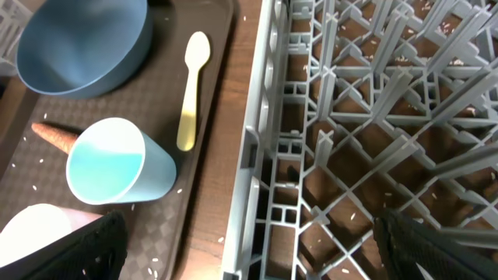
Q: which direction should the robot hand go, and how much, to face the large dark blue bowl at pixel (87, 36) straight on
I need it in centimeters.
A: left: 25.1 and up: 5.5
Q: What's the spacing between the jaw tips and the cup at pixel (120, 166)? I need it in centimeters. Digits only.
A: 21.4
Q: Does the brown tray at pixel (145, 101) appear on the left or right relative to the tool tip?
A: left
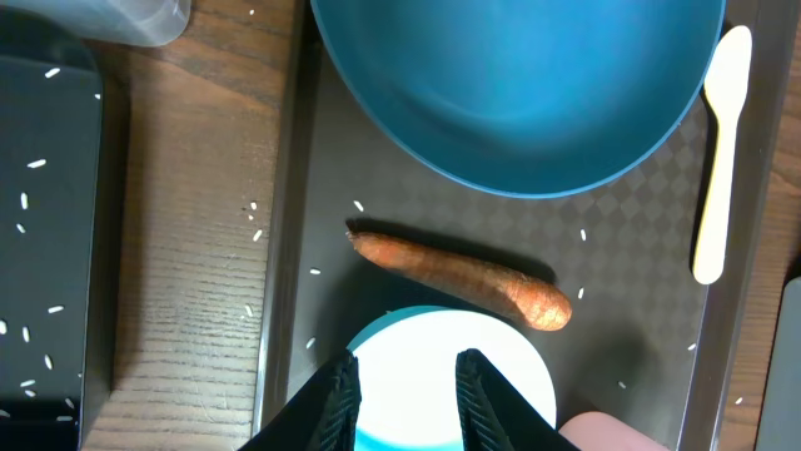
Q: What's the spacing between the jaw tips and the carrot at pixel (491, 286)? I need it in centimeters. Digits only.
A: 13.2
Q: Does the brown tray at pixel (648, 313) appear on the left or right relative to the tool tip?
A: right
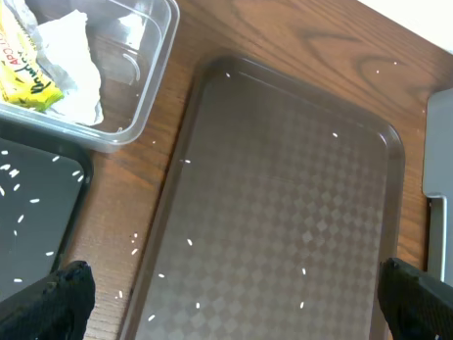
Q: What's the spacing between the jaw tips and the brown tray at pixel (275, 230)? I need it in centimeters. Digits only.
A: 26.8
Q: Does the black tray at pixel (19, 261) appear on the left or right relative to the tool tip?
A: left
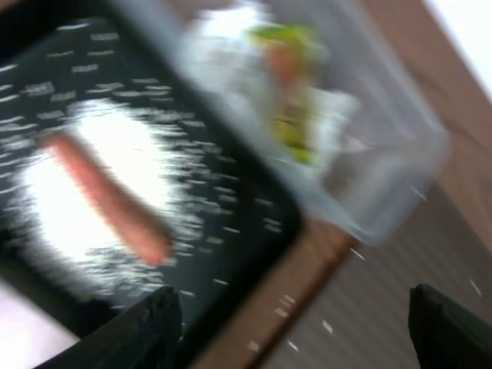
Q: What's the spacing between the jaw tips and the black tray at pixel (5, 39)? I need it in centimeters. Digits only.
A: 29.7
